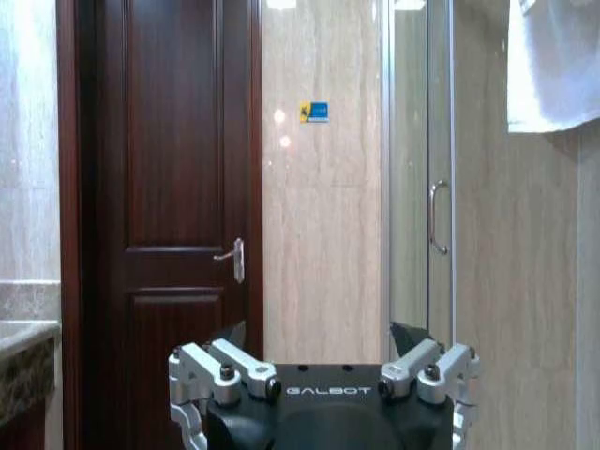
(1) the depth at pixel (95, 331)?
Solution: 1.314m.
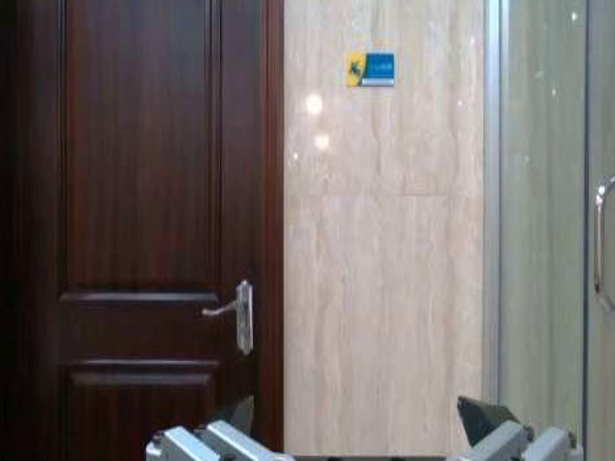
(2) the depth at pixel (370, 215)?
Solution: 1.073m.
